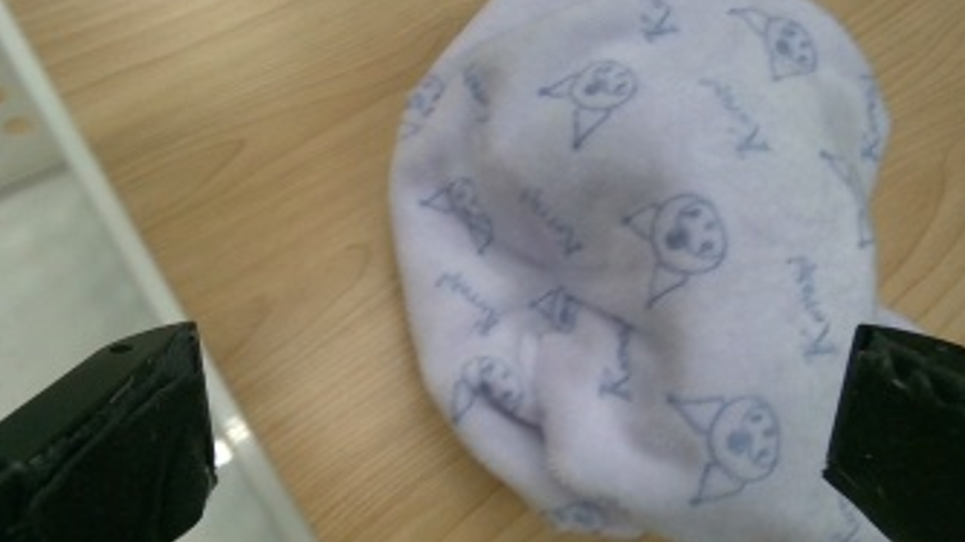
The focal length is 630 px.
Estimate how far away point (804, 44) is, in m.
0.177
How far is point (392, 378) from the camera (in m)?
0.222
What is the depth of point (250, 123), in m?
0.245
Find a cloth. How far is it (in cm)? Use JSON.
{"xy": [644, 126], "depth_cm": 16.4}
